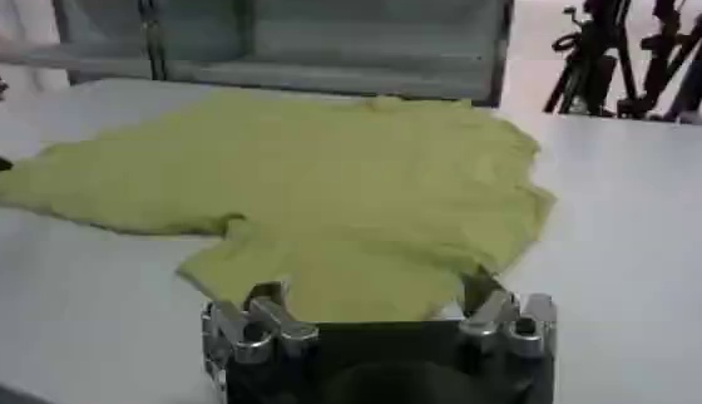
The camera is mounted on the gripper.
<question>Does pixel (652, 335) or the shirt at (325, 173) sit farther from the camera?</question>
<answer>shirt at (325, 173)</answer>
